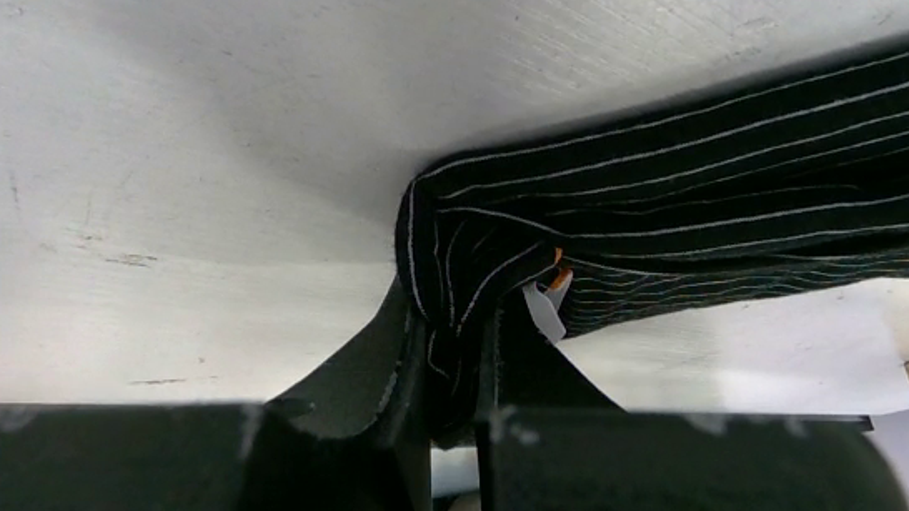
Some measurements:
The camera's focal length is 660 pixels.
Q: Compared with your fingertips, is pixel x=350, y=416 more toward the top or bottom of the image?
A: Bottom
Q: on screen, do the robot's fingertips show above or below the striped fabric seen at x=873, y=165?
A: Below
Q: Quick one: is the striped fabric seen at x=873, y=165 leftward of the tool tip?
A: No
